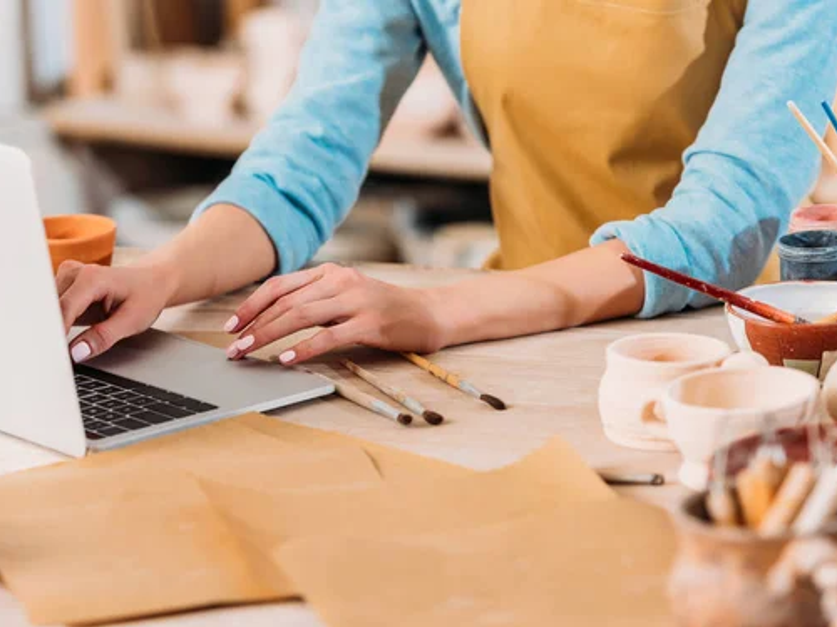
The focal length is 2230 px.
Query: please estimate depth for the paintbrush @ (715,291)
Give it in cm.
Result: 165.6 cm
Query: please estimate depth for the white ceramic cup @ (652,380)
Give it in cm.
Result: 156.3 cm
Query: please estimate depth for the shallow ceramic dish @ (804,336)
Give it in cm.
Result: 162.3 cm
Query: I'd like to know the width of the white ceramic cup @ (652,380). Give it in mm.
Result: 87 mm
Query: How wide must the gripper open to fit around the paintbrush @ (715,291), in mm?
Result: 8 mm
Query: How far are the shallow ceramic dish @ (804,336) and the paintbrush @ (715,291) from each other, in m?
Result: 0.076 m
